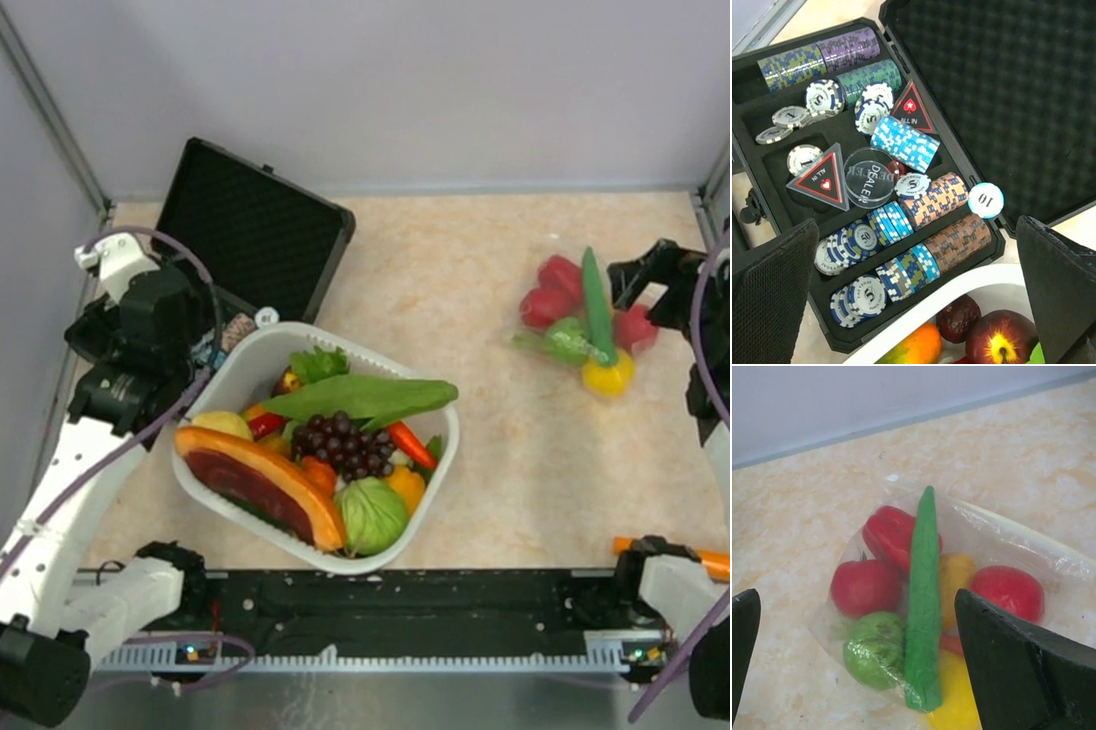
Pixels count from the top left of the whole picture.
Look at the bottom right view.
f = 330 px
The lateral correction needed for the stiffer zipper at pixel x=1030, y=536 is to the right.
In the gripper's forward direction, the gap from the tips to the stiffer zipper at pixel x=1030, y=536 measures 0.185 m.
